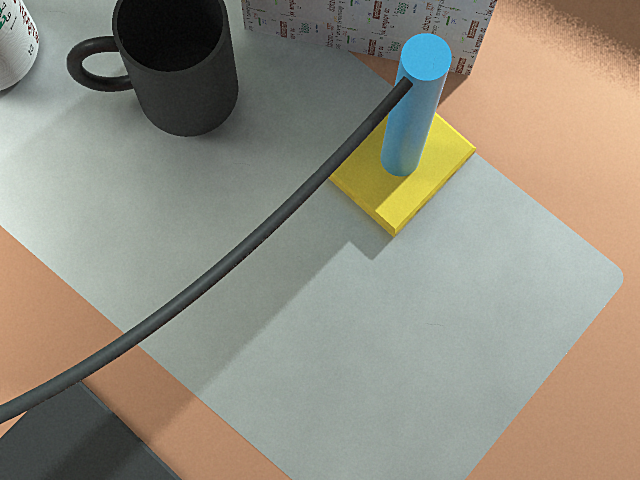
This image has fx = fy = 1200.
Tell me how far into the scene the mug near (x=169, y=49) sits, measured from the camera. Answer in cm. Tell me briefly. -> 83.5 cm, roughly.
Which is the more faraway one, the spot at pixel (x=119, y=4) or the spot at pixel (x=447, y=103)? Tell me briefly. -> Probably the spot at pixel (x=447, y=103).
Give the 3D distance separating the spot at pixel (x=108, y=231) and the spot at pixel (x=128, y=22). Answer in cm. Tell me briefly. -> 14.4 cm
